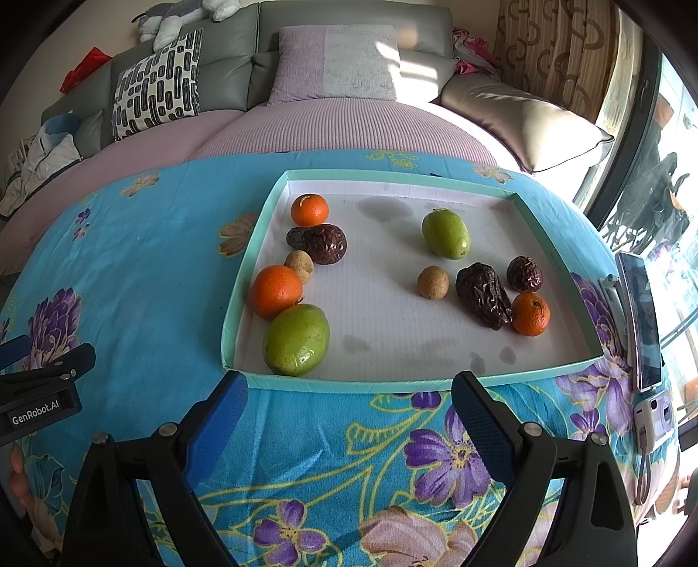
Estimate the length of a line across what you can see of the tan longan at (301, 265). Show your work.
Actual size: about 2.5 cm
Edges: (290, 253), (311, 276)
Apparent size = sqrt((311 - 290)^2 + (276 - 253)^2) = 31 px
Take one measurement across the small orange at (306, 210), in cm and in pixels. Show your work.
Actual size: about 3.6 cm
Edges: (290, 210), (328, 210)
Apparent size = 328 - 290 = 38 px
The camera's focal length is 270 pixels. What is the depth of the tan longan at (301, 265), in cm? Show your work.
Depth = focal length * actual size / apparent size = 270 * 2.5 / 31 = 21.8 cm
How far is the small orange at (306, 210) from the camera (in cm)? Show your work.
Depth = focal length * actual size / apparent size = 270 * 3.6 / 38 = 25.6 cm
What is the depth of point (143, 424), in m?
0.135
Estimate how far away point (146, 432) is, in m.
0.132
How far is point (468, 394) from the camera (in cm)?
9.0
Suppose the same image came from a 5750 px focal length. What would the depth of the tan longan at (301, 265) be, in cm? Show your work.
Depth = focal length * actual size / apparent size = 5750 * 2.5 / 31 = 463.7 cm
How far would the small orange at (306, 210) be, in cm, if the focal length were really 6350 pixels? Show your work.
Depth = focal length * actual size / apparent size = 6350 * 3.6 / 38 = 601.6 cm
